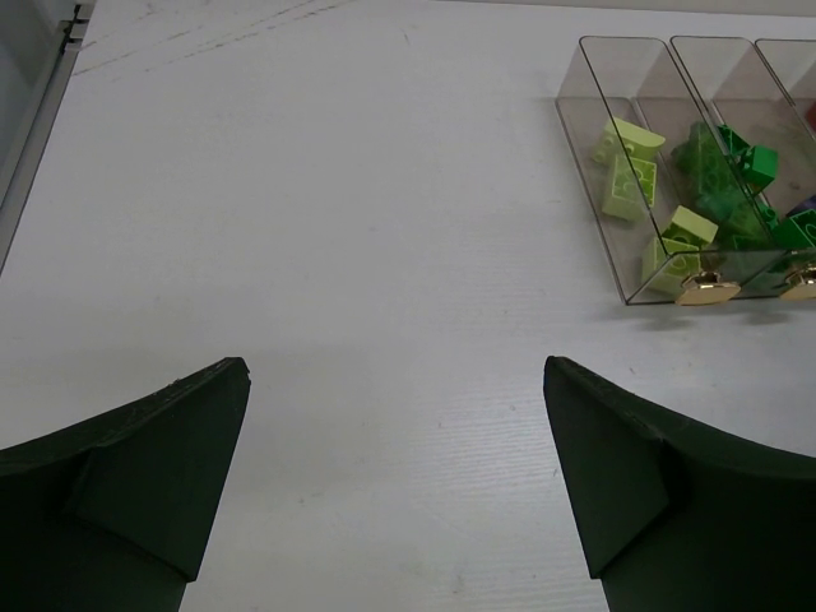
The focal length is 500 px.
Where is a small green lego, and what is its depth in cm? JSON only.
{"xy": [690, 228], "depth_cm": 36.0}
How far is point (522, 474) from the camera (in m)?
0.296
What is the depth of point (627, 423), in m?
0.092
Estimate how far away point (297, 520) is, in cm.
27.3
